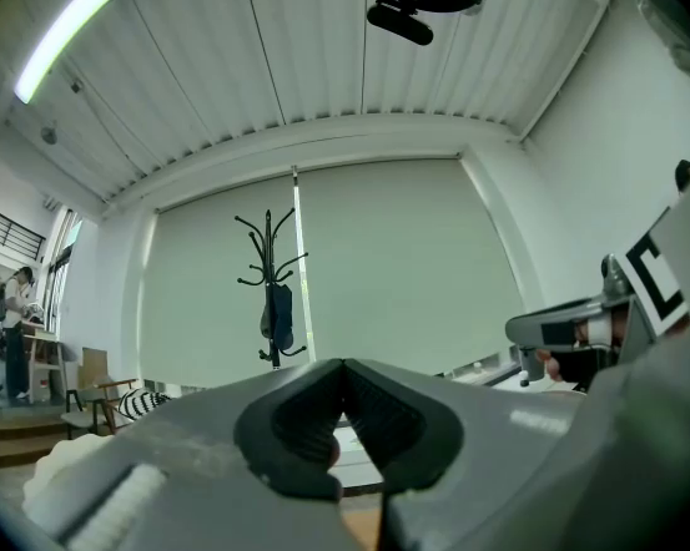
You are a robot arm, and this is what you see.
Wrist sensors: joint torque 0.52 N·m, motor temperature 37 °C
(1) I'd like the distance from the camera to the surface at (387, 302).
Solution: Maybe 4.2ft.
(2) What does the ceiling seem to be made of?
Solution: Corrugated metal panels, painted white
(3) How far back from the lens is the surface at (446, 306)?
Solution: 4.1ft.
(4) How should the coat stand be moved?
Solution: Grip its central pole, keeping it upright
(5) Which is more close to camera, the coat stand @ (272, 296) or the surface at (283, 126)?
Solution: The coat stand @ (272, 296) is in front.
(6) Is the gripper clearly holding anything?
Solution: No, nothing is clearly held
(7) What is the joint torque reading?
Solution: 0.52 N·m
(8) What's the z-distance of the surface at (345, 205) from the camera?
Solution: Approximately 4.8ft.
